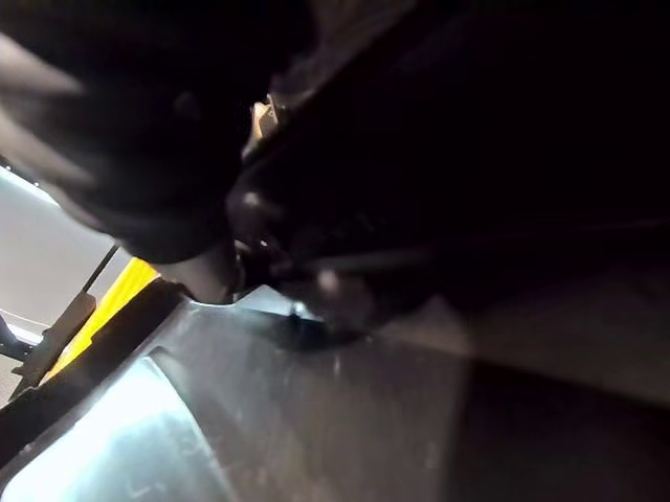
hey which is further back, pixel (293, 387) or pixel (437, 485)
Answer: pixel (293, 387)
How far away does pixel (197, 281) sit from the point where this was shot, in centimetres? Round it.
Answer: 9
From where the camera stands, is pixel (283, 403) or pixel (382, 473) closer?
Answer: pixel (382, 473)
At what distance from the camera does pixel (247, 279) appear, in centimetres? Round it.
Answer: 12
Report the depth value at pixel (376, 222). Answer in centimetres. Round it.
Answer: 9
